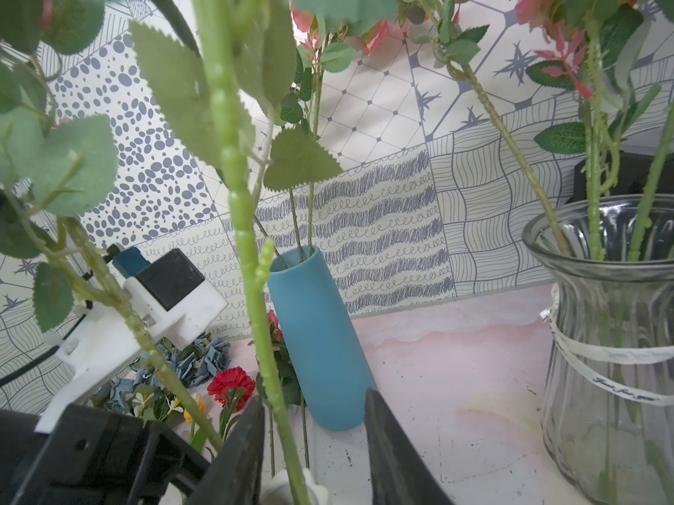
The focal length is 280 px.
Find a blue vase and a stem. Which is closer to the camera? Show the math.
Blue vase: pixel (324, 348), depth ≈ 32.6 cm
Stem: pixel (496, 120), depth ≈ 23.1 cm
Compare the depths: 23.1 < 32.6
Closer to the camera: stem
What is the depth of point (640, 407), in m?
0.180
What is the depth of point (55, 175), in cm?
11.3
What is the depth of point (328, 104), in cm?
46.9
